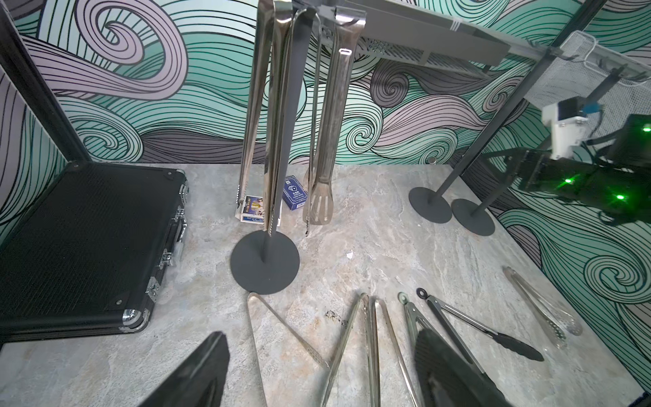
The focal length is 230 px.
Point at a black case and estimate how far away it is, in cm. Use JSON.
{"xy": [89, 252], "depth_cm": 36.2}
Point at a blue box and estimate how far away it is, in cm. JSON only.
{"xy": [295, 197], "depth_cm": 59.2}
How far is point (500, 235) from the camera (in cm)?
70.2
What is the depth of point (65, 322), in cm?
30.6
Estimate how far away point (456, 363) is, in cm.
7.3
